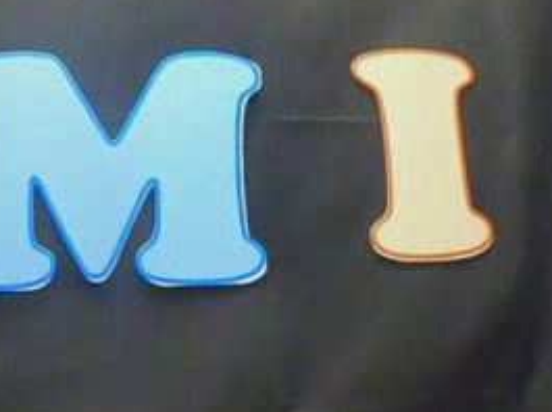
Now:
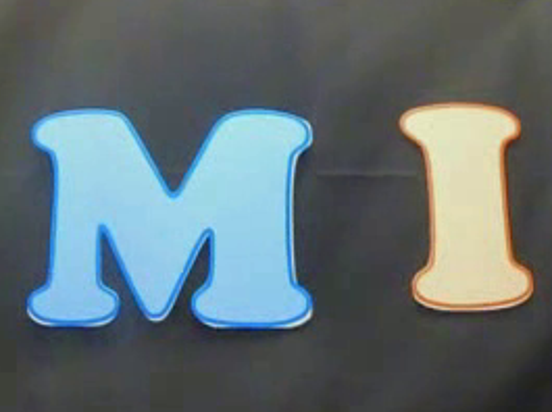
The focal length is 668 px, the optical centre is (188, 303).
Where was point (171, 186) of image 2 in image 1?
[111, 133]
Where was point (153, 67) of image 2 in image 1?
[88, 9]
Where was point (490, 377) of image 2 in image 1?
[455, 331]
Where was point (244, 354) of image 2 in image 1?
[195, 315]
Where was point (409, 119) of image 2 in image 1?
[361, 64]
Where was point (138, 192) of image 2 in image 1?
[74, 140]
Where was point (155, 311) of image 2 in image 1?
[96, 270]
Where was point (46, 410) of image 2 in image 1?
out of view
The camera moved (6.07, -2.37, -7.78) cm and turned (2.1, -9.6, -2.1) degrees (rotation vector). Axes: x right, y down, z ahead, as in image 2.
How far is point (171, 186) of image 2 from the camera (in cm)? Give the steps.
In image 1: (111, 133)
Lens distortion: too large to triangulate
Depth ~ 78.3 cm
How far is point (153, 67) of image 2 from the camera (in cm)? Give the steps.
In image 1: (88, 9)
Lens distortion: too large to triangulate
Depth ~ 79.3 cm
